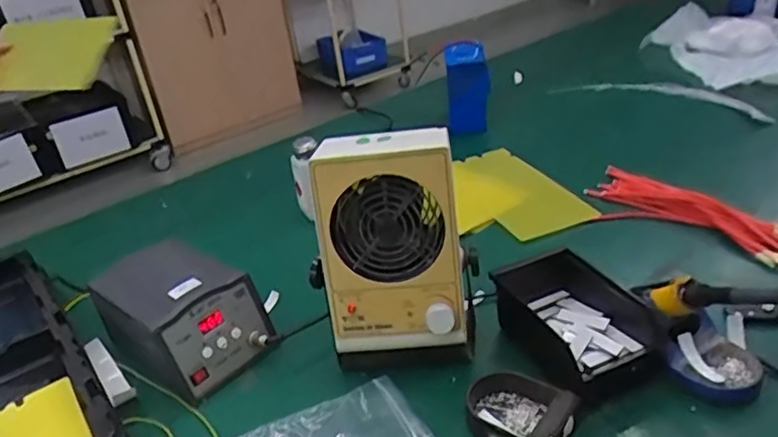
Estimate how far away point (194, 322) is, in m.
0.694
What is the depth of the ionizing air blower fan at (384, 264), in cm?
67.6
